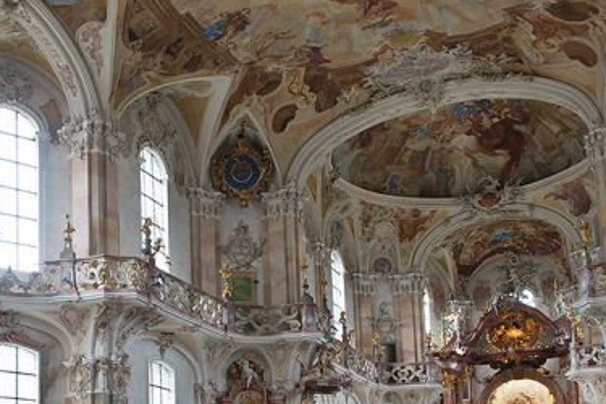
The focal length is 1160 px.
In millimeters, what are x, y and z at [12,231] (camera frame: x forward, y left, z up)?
(23540, 5953, -610)

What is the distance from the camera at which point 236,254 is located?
100ft

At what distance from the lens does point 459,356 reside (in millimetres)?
42610

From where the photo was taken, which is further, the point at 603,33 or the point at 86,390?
the point at 603,33

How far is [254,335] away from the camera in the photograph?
29.3m

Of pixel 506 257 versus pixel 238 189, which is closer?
pixel 238 189

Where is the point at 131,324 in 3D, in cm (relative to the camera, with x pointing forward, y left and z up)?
(2393, 356, -254)

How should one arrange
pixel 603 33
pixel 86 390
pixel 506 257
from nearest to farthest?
1. pixel 86 390
2. pixel 603 33
3. pixel 506 257

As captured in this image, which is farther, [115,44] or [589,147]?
[589,147]

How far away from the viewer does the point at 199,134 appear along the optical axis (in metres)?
29.3

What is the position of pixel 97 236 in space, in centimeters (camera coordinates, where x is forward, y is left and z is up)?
(2408, 429, -72)

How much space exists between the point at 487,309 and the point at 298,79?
64.1ft

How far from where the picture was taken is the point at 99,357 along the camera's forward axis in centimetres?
2316

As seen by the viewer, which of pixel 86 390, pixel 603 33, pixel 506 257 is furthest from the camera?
pixel 506 257

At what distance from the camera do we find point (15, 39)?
2371 cm

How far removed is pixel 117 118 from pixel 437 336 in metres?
22.7

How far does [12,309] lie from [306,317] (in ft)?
30.1

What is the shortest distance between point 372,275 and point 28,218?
17.9m

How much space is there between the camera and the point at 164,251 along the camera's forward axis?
90.6 ft

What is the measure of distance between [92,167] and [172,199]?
4497 millimetres

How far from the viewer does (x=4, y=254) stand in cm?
2319

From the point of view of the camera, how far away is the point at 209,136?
95.9 ft

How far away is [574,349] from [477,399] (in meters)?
10.0
